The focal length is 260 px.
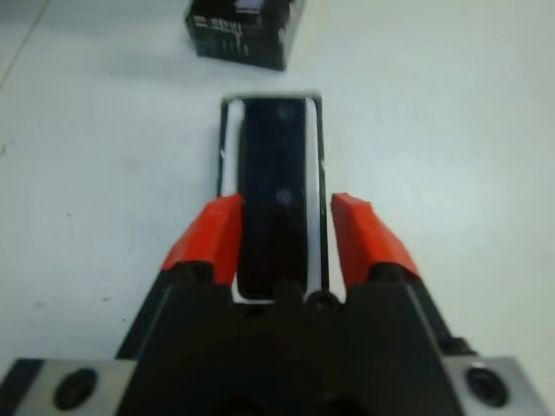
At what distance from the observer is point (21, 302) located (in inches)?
5.07

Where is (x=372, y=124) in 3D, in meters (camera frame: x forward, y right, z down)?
(0.145, 0.049, -0.056)

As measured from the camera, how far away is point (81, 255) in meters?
0.133

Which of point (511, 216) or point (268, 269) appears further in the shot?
point (511, 216)

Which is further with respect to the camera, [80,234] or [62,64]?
[62,64]

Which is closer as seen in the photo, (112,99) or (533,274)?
(533,274)

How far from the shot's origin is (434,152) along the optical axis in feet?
0.465

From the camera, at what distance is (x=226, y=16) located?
13.0 cm

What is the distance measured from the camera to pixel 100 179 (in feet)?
0.462

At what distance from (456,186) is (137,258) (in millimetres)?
172

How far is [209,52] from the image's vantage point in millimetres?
150

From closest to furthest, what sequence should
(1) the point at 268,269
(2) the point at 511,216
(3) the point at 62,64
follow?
(1) the point at 268,269 → (2) the point at 511,216 → (3) the point at 62,64

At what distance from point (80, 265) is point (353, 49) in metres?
0.194

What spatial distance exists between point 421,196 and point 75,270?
18.4cm

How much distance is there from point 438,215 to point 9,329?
22.8 centimetres

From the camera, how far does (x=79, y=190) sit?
0.459 feet

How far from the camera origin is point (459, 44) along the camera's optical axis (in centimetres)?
15.5

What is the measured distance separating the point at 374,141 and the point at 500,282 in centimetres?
9.7

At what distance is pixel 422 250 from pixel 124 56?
206 mm

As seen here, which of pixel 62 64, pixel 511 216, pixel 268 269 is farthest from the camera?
pixel 62 64

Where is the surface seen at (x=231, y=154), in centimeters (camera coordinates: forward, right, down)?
(12.2, -2.5, -3.3)

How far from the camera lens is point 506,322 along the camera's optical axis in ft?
0.409

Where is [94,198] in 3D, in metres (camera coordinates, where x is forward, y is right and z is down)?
(0.139, -0.103, -0.014)
